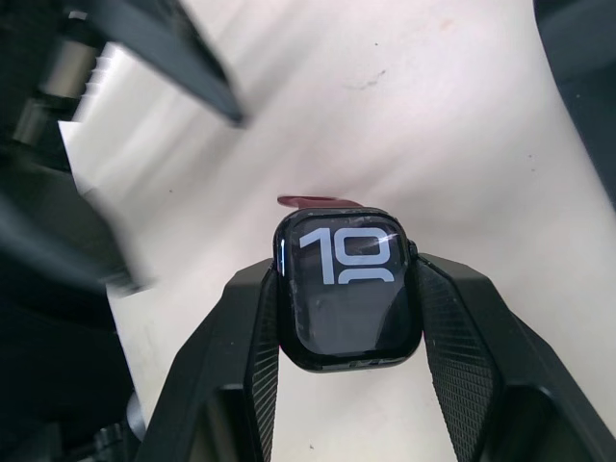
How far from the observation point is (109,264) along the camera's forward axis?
0.101 m

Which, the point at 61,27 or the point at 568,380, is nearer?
the point at 568,380

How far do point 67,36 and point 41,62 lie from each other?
10mm

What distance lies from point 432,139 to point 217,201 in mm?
123

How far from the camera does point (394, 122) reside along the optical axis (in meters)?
0.174

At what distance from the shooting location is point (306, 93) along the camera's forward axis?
20.8cm

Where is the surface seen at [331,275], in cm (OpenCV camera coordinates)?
(0.6, 1.2, 9.2)

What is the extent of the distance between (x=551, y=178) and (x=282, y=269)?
0.104 m

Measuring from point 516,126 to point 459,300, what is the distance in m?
0.104

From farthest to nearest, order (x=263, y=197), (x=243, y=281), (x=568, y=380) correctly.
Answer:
1. (x=263, y=197)
2. (x=243, y=281)
3. (x=568, y=380)

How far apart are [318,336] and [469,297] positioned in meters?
0.034

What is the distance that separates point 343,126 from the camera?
7.44 inches

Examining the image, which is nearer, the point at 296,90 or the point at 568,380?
the point at 568,380

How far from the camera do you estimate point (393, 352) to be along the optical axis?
8.8 cm

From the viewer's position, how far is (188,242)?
0.224 m

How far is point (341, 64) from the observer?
20.0cm

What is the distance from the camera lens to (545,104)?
0.460 ft

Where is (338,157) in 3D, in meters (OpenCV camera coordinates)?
(0.015, -0.034, 0.185)

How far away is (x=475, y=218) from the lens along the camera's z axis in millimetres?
142

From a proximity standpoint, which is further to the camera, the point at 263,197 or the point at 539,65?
the point at 263,197

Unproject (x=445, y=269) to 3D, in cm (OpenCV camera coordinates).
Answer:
(3.0, 0.9, 8.2)

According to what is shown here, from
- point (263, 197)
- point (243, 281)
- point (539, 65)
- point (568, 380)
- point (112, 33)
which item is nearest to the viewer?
point (568, 380)

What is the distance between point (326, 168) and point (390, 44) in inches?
2.71
